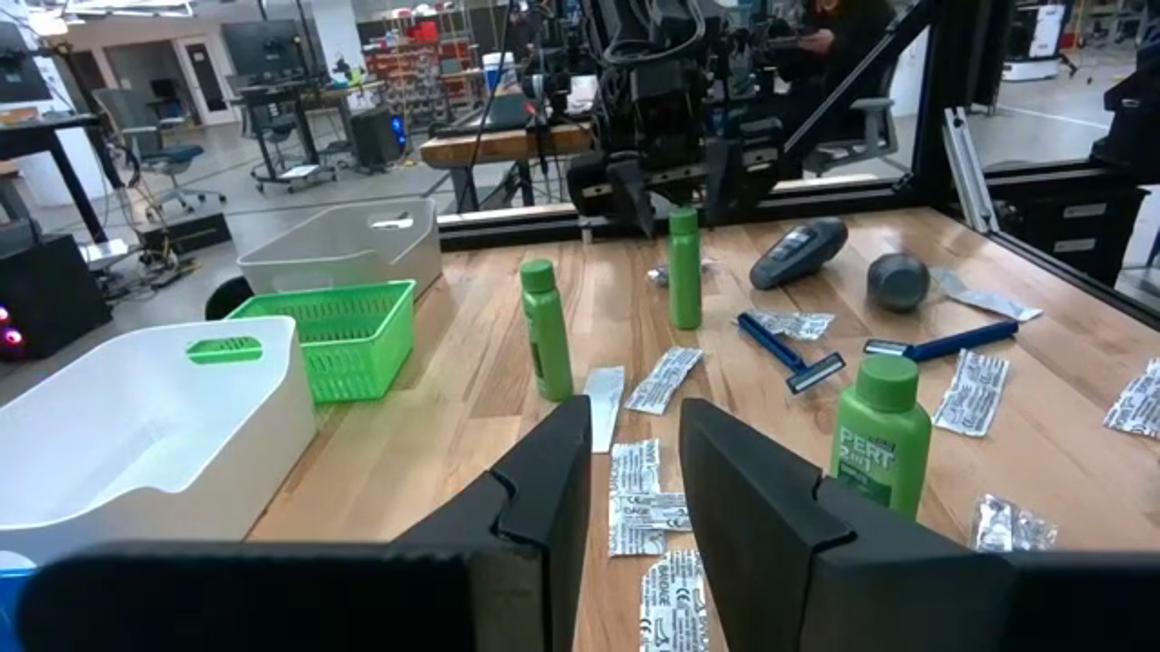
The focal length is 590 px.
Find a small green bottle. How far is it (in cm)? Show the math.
Position in the image: (682, 218)
Opposite edges: (685, 207), (685, 328)
Apparent span = 328 - 207 = 121 px
Real span: about 10.0 cm
Depth = focal length * real span / apparent span = 590 * 10.0 / 121 = 48.8 cm
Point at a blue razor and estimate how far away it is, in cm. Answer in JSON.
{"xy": [816, 372], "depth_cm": 39.1}
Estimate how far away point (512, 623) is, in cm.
4.5
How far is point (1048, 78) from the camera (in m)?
3.36
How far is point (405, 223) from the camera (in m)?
0.69
